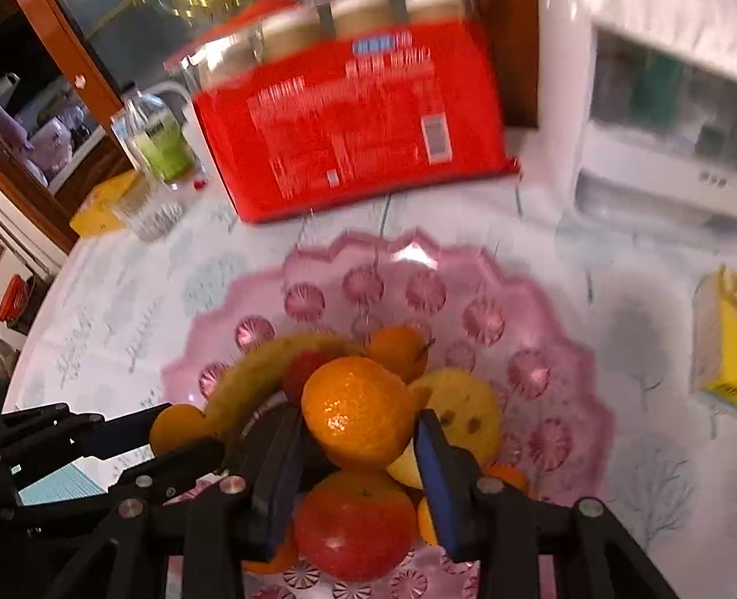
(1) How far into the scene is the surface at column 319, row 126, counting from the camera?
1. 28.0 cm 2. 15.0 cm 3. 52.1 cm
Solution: 1
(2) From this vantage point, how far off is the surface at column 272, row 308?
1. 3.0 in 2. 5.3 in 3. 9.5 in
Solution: 3
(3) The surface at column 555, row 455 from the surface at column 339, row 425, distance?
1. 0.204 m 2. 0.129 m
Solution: 2
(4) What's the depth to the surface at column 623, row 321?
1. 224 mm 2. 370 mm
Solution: 1
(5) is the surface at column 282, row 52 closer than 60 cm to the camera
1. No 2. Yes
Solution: 2
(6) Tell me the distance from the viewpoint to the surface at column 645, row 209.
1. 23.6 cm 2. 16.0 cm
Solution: 1
